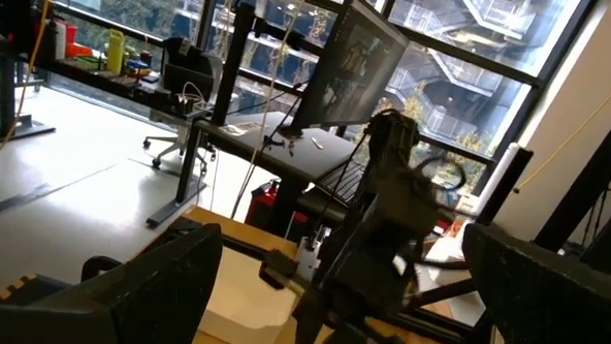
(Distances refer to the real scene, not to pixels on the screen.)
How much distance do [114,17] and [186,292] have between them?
13.789ft

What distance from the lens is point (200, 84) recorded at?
2254 millimetres

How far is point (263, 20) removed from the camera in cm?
106.7

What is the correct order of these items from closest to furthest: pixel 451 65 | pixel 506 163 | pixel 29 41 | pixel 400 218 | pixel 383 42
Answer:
pixel 400 218
pixel 383 42
pixel 29 41
pixel 506 163
pixel 451 65

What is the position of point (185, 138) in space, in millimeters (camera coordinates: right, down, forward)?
(-1106, -304, 3089)

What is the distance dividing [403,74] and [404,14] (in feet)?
1.809

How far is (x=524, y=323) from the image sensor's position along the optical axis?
0.257 ft

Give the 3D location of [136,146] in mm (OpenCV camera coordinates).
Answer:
(-1586, -243, 3150)

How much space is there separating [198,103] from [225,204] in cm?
86.2

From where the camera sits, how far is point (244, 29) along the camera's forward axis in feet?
3.458

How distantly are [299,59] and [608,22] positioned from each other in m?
2.576

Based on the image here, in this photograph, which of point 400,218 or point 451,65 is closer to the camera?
point 400,218

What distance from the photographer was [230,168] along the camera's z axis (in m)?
3.205

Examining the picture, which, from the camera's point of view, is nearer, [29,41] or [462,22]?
[29,41]

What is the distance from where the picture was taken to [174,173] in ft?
9.643

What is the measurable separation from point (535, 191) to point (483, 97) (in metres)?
1.019

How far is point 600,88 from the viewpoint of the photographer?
8.936 feet

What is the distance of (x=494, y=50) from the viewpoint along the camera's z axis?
310.7 cm

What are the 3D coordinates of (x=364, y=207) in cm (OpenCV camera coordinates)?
(7.1, 4.2, 40.1)

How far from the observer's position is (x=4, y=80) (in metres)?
2.186

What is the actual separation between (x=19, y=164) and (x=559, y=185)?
14.110 feet

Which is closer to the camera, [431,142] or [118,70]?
[118,70]

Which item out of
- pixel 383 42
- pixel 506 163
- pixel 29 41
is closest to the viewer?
pixel 383 42
